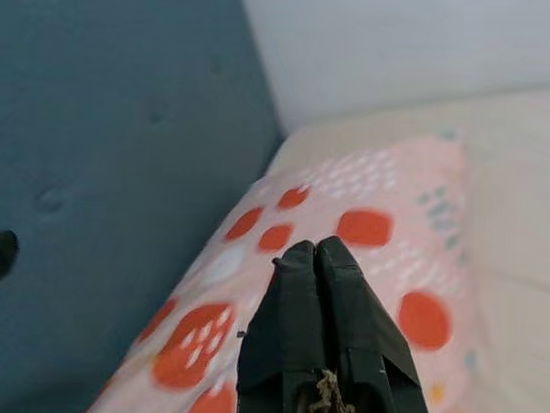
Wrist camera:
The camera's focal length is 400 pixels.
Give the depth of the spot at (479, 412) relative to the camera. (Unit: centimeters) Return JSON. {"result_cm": 37.6}
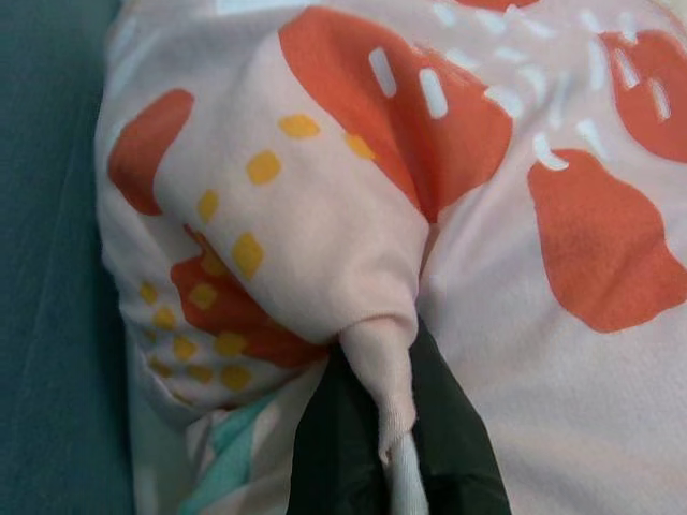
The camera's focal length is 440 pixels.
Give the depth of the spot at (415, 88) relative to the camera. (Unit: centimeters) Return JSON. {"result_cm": 9.5}
